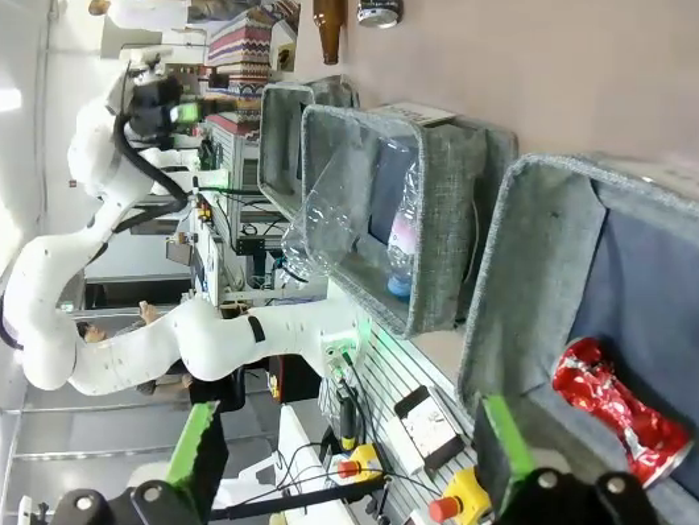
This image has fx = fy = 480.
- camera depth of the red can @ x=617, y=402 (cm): 28.4
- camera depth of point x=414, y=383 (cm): 84.3
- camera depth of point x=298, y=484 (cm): 111.8
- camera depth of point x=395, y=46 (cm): 62.3
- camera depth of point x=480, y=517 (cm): 63.8
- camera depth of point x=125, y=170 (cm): 73.7
